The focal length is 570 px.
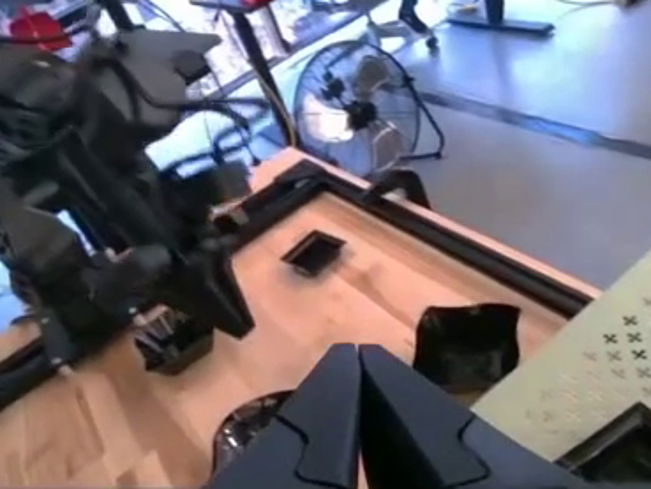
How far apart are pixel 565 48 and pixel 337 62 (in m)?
1.290

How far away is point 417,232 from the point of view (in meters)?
0.665

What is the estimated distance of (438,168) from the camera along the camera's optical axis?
244.4 centimetres

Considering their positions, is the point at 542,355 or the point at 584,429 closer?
the point at 584,429

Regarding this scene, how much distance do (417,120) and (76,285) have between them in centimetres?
190.9

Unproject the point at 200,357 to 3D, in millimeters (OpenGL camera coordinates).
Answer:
(-140, -126, -632)

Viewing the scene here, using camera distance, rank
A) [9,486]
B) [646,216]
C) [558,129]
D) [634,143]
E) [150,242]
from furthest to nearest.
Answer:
[558,129] → [634,143] → [646,216] → [9,486] → [150,242]

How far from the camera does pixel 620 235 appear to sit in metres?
1.788

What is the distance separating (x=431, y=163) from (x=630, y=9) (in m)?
1.456

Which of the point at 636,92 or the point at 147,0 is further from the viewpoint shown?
the point at 147,0

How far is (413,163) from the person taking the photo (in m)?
2.507

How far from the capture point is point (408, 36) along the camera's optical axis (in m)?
3.602

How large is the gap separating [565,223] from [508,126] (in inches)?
29.39

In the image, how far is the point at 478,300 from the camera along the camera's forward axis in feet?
1.835

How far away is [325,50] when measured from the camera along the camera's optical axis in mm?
2403

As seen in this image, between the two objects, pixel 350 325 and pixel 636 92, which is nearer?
pixel 350 325

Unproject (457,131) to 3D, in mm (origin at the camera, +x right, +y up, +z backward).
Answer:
(595, 507, -2625)

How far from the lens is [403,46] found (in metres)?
3.634

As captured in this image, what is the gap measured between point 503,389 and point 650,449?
0.248ft

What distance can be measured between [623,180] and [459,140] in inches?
29.98

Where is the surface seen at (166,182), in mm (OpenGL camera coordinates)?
(-125, 48, -450)

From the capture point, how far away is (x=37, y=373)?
69.0cm

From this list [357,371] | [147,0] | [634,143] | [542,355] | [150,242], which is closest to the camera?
[357,371]
